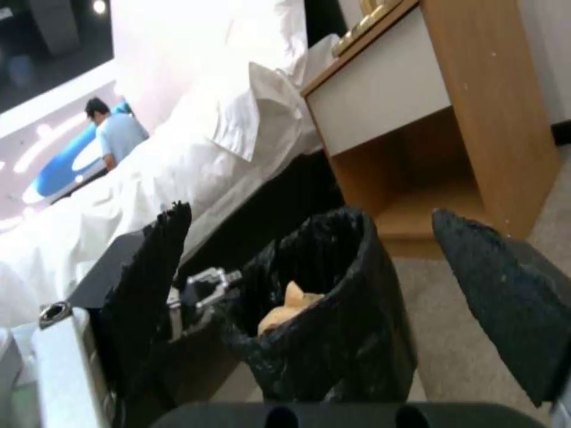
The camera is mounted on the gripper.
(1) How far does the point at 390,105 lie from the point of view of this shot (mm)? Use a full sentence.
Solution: In this image, the depth of the point at 390,105 is roughly 620 mm.
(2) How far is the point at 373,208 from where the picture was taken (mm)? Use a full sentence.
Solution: The z-distance from the camera to the point at 373,208 is 929 mm.
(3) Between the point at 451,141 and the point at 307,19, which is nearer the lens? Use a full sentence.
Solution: Weighing the point at 307,19 against the point at 451,141 for camera distance, the nearer is the point at 451,141.
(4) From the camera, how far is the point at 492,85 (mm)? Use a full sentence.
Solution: Measured from the camera, the point at 492,85 is 589 mm away.
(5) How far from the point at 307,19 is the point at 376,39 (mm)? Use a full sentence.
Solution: distance from the point at 376,39 to the point at 307,19 is roughly 580 mm
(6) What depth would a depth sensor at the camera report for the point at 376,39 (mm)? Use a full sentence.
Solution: The point at 376,39 lies at roughly 576 mm from the camera.
